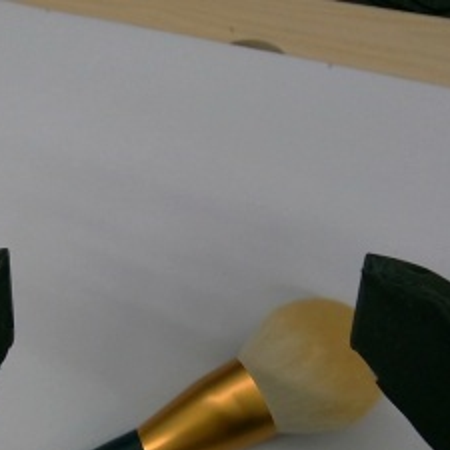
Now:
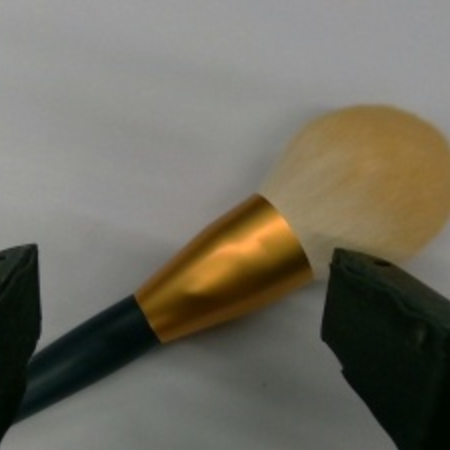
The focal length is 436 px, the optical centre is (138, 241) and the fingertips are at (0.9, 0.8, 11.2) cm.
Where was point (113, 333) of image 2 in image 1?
out of view
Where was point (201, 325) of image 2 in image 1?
out of view
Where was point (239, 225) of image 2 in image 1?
[220, 382]
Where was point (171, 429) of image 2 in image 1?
out of view
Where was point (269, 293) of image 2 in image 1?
[243, 439]
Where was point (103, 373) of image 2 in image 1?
out of view
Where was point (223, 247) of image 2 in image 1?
[206, 398]
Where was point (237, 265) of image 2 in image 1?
[216, 413]
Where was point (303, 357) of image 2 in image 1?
out of view
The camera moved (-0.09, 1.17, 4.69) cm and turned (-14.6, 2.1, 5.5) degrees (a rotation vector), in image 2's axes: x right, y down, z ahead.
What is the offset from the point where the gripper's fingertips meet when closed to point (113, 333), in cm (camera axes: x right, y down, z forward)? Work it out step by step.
Same point in image 1: out of view, so can't triangulate
Depth ~ 12.3 cm
Right of the camera = (x - centre x) * depth / focal length = (113 - 138) * 12.3 / 436 = -0.7 cm
Down from the camera = (y - centre y) * depth / focal length = (333 - 241) * 12.3 / 436 = 2.6 cm
Offset = (right, down, depth) - fingertips = (-0.7, 2.6, 12.3) - (0.9, 0.8, 11.2) = (-1.6, 1.8, 1.1) cm
Between the fingers? no
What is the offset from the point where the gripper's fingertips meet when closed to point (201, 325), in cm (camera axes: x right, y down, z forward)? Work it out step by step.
Same point in image 1: out of view, so can't triangulate
Depth ~ 12.3 cm
Right of the camera = (x - centre x) * depth / focal length = (201 - 138) * 12.3 / 436 = 1.8 cm
Down from the camera = (y - centre y) * depth / focal length = (325 - 241) * 12.3 / 436 = 2.4 cm
Offset = (right, down, depth) - fingertips = (1.8, 2.4, 12.3) - (0.9, 0.8, 11.2) = (0.9, 1.6, 1.1) cm
Between the fingers? maybe
